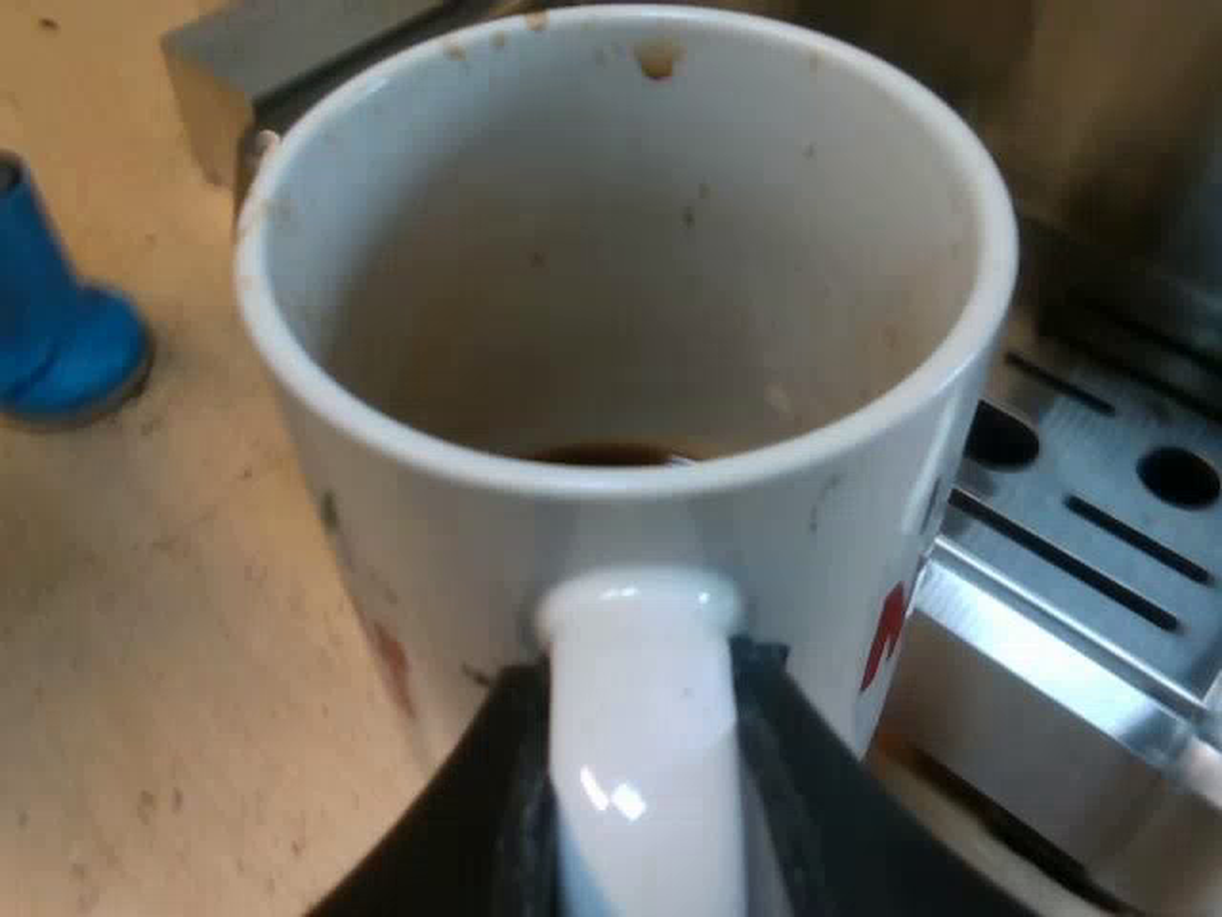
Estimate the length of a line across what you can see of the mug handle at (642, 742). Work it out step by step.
Physical span ≈ 1.5 cm
Opposite edges: (550, 744), (735, 741)
Apparent span = √((735 − 550)² + (744 − 741)²) = 185 px
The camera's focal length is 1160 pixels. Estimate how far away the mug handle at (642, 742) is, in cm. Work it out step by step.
Distance from the camera = focal length × physical span / apparent span = 1160 × 1.5 / 185 = 9.4 cm
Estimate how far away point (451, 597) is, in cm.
11.4
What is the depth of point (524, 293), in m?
0.169
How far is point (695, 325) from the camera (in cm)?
17.6
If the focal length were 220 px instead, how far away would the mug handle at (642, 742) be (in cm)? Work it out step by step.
Distance from the camera = focal length × physical span / apparent span = 220 × 1.5 / 185 = 1.8 cm
